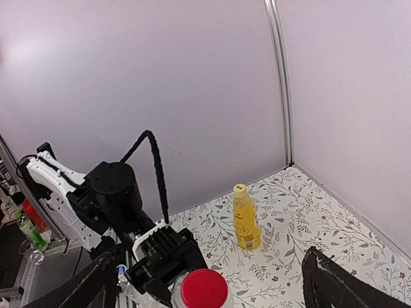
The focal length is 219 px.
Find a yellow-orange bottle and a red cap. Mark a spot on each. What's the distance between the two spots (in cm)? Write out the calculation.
Yellow-orange bottle: at (246, 224), depth ≈ 52.5 cm
Red cap: at (203, 288), depth ≈ 12.0 cm
Gap in the image plane ≈ 13.8 cm
Depth gap = 52.5 - 12.0 = 40.5 cm
Total distance = √(gap in the image plane² + depth gap²) = √(13.8² + 40.5²) = 42.8 cm
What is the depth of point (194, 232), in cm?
69.3
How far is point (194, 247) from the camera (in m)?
0.247
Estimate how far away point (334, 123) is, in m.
0.586
